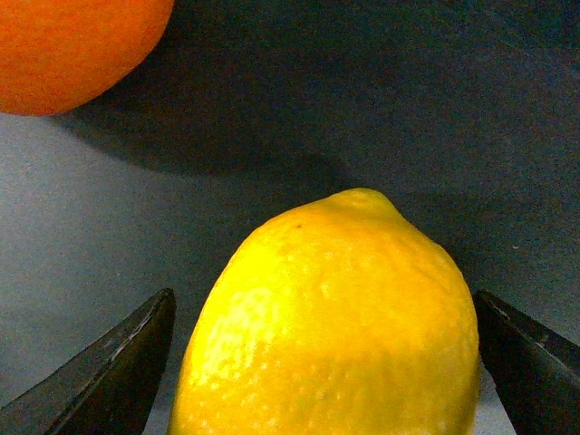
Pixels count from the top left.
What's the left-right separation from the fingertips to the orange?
Left 2.2 inches
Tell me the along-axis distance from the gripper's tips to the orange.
About 0.5 inches
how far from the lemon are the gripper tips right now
About 1.5 inches
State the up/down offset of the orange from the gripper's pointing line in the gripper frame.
Up 2.5 inches
